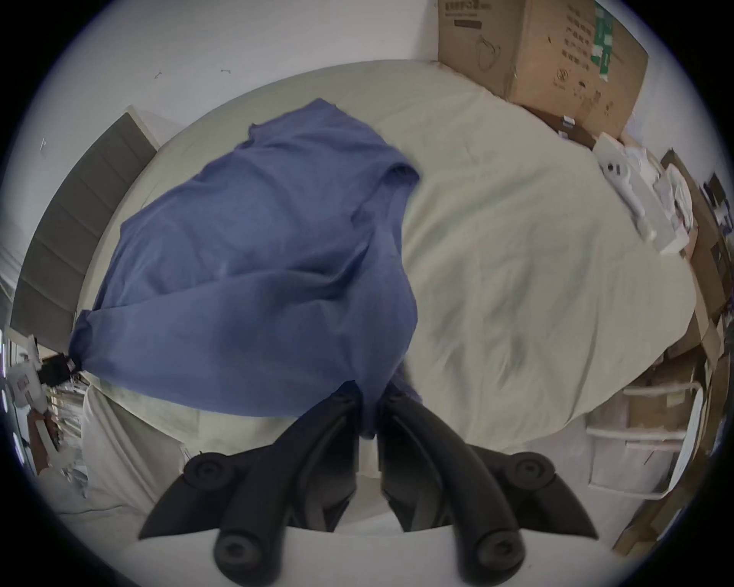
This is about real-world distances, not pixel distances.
[INFO] range the spot at pixel (549, 388) to the spot at pixel (412, 234): 16 centimeters
[INFO] the spot at pixel (317, 107)–the spot at pixel (200, 234) distance: 30 centimeters
[INFO] closer one (the spot at pixel (549, 388), the spot at pixel (317, 107)): The spot at pixel (549, 388)
[INFO] the spot at pixel (200, 234) camera range: 20 centimeters
[INFO] real distance the spot at pixel (408, 449) to the spot at pixel (312, 268): 14 centimeters
